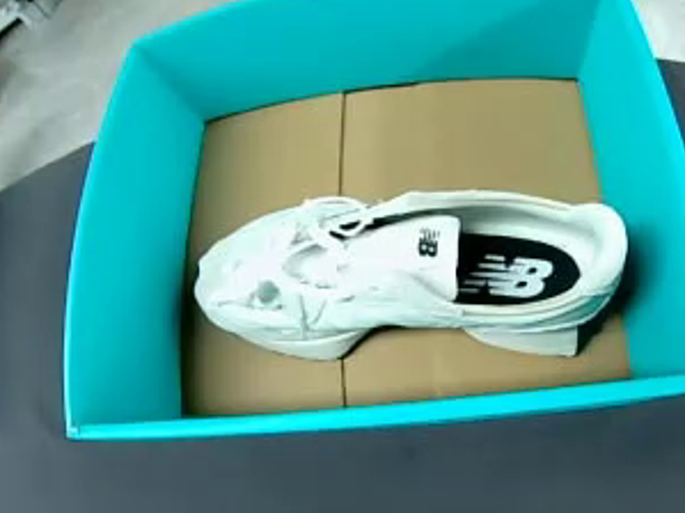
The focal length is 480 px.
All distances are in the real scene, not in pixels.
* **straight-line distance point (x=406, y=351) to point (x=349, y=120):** 8 inches
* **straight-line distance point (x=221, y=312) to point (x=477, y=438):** 8 inches
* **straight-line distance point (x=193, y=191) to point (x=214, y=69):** 4 inches
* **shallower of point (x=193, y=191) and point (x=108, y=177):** point (x=108, y=177)
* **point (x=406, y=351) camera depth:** 13 inches
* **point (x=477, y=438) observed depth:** 12 inches
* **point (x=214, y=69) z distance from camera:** 15 inches
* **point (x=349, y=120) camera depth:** 17 inches
